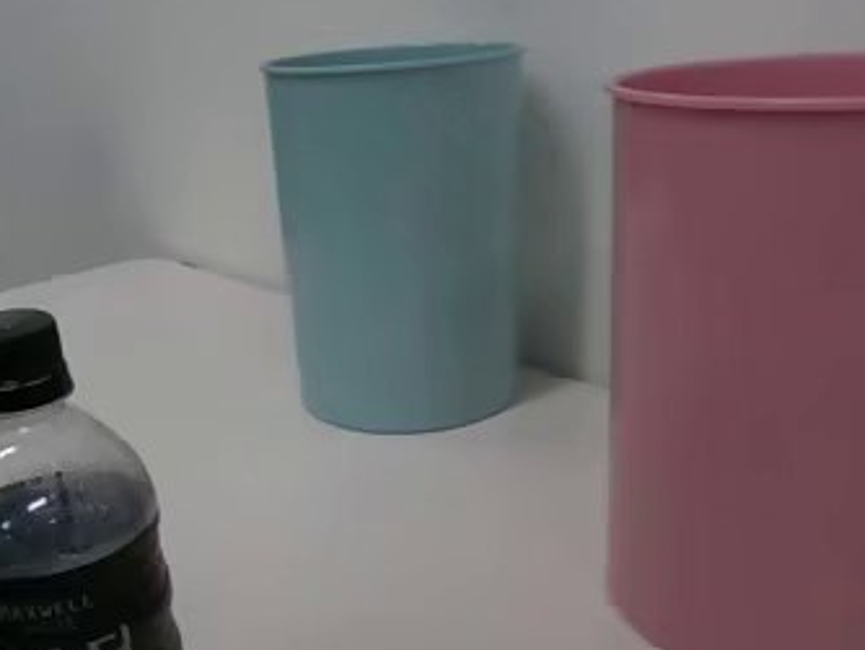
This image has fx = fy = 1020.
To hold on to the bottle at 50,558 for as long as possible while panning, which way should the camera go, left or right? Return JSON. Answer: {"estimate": "left"}
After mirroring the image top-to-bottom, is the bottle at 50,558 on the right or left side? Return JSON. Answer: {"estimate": "left"}
